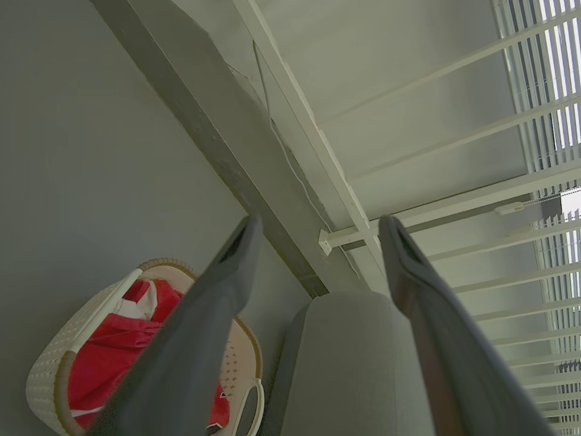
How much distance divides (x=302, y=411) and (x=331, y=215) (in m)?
0.739

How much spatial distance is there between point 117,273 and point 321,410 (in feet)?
1.385

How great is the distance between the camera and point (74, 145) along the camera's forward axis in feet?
1.565

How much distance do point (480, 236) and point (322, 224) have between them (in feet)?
1.968

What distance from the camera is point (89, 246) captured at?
455 mm

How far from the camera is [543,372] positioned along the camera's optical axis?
1176 millimetres

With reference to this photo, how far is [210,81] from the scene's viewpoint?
734mm

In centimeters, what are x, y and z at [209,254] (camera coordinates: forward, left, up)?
(66.0, 17.6, -7.8)

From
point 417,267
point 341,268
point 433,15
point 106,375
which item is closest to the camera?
point 417,267

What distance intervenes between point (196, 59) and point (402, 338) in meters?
0.799

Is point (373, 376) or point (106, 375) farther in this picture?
point (373, 376)

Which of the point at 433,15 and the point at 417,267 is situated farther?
the point at 433,15

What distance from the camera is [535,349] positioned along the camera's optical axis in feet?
3.682

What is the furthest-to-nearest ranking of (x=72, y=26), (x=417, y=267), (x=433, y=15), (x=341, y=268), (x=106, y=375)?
(x=341, y=268)
(x=433, y=15)
(x=72, y=26)
(x=106, y=375)
(x=417, y=267)

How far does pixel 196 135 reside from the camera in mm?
710

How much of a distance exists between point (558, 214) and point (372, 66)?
720 millimetres

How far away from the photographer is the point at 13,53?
430 mm

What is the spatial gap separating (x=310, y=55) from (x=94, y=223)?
2.410ft

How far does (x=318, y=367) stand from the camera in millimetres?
606

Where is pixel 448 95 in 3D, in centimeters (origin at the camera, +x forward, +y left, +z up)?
(83.9, -47.3, 36.8)

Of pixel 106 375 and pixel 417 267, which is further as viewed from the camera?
pixel 106 375

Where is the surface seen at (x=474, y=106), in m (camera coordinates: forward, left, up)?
(0.836, -0.553, 0.336)

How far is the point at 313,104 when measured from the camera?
0.954 m
